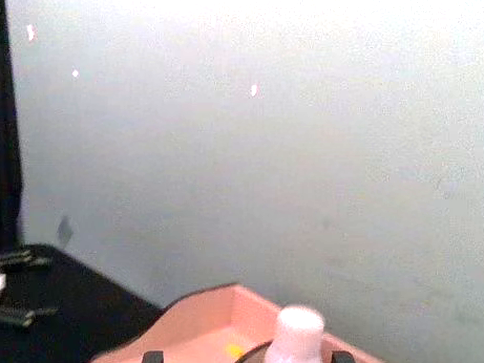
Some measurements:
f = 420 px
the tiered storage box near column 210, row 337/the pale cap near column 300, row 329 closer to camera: pale cap
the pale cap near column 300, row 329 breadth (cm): 3.2
